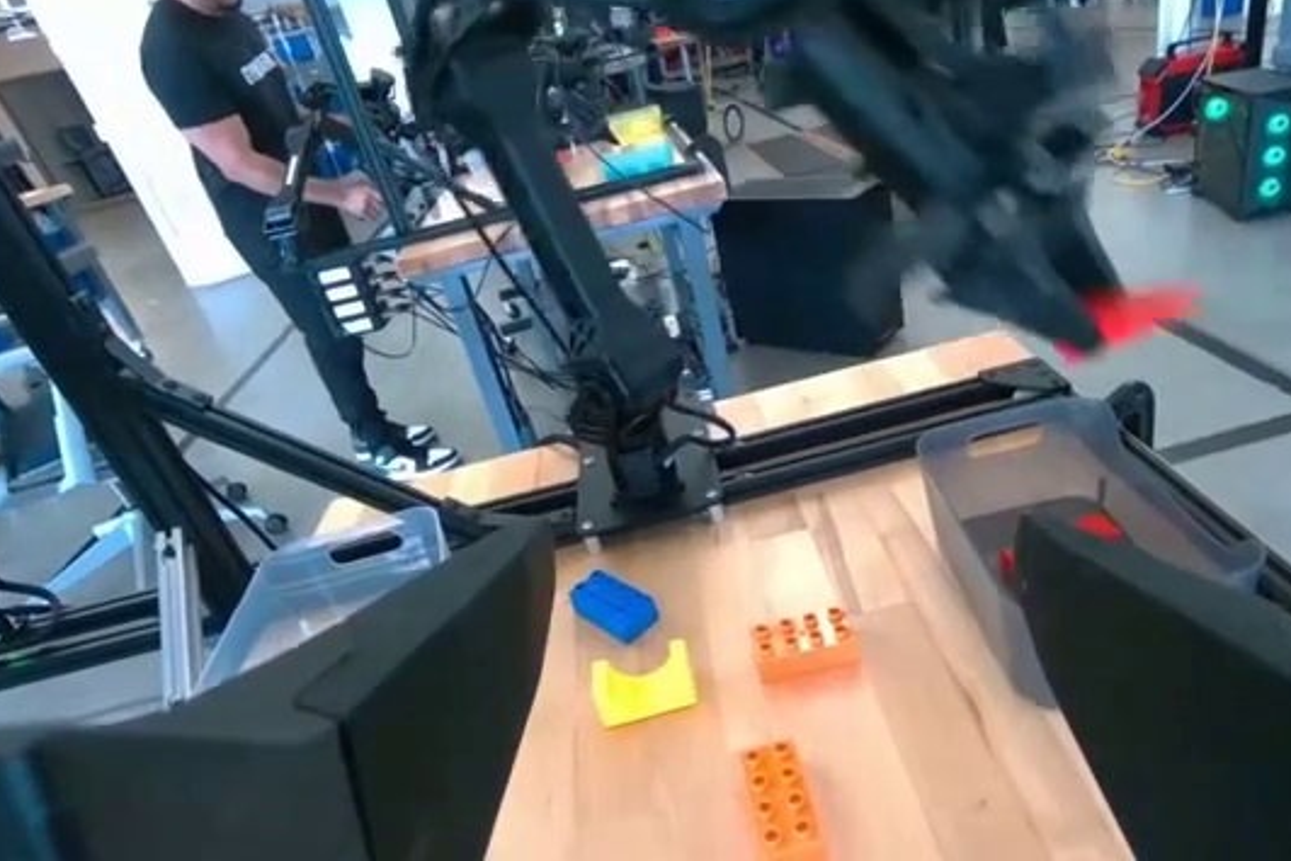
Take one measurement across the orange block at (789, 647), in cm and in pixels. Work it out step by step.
Actual size ≈ 6.3 cm
Edges: (756, 656), (852, 633)
Size in the image = √((852 - 756)² + (656 - 633)²) = 99 px
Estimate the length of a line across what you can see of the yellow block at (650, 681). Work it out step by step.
Actual size ≈ 6.6 cm
Edges: (592, 697), (691, 671)
Size in the image = √((691 - 592)² + (697 - 671)²) = 102 px
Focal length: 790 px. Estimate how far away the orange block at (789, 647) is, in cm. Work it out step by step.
Distance from the camera = focal length · actual size / size in the image = 790 · 6.3 / 99 = 50.3 cm
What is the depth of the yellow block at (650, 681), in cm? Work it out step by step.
Distance from the camera = focal length · actual size / size in the image = 790 · 6.6 / 102 = 51.1 cm
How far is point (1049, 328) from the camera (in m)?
0.39
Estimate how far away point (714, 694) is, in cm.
50.0
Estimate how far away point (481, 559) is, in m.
0.09
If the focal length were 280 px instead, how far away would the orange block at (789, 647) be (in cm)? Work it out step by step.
Distance from the camera = focal length · actual size / size in the image = 280 · 6.3 / 99 = 17.8 cm
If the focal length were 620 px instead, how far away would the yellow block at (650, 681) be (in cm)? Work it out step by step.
Distance from the camera = focal length · actual size / size in the image = 620 · 6.6 / 102 = 40.1 cm
